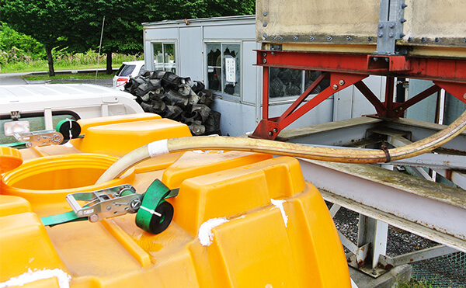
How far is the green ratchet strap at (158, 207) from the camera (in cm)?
136.5
